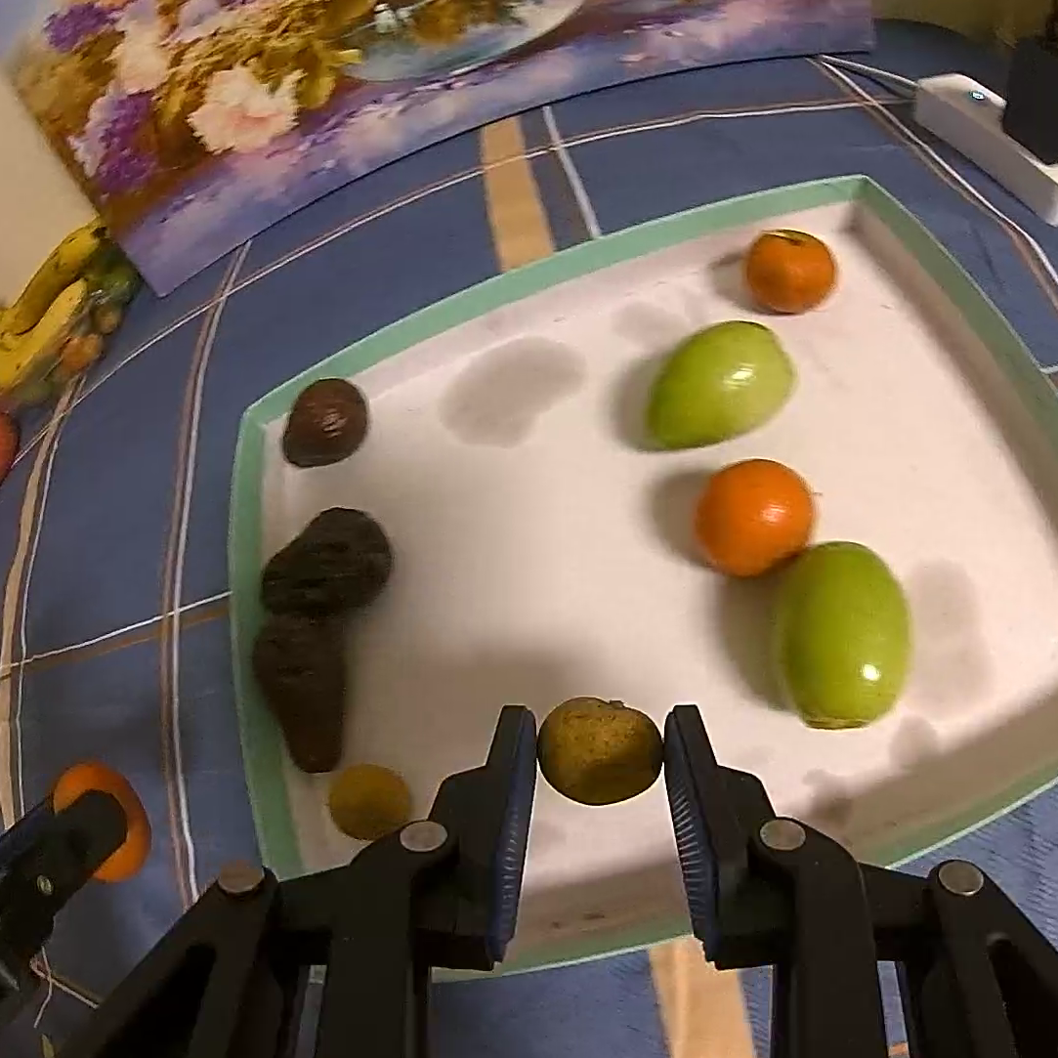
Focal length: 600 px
From the look of it, the small dull greenish-brown fruit at (x=598, y=751) is 11.5 centimetres from the camera.
From the look of it, the orange at (x=755, y=504) is 15.6 centimetres from the camera.
From the look of it, the big green fruit at (x=842, y=619) is 13.7 centimetres from the camera.
The true width of the orange at (x=755, y=504) is 3.4 centimetres.
Between the big green fruit at (x=842, y=619) and the small dull greenish-brown fruit at (x=598, y=751), the distance is 6.8 centimetres.
